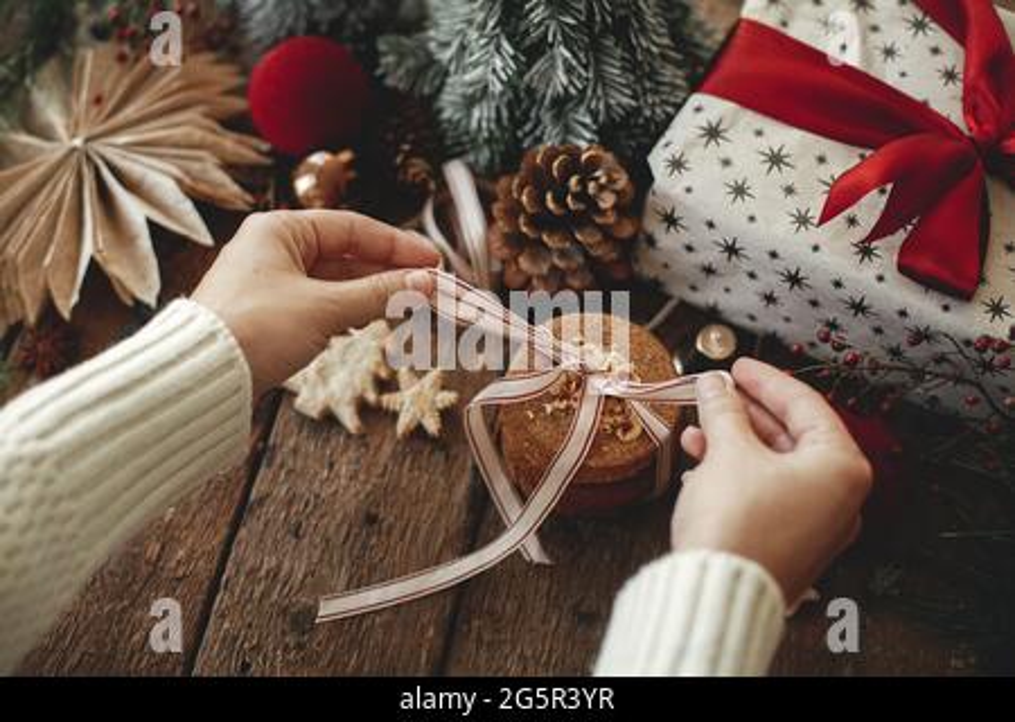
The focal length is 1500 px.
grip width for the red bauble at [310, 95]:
7 centimetres
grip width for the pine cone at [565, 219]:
9 centimetres
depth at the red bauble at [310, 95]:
94 centimetres
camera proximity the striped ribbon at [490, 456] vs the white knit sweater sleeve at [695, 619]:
The white knit sweater sleeve
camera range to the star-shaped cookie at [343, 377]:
91 centimetres
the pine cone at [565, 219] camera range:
89 centimetres
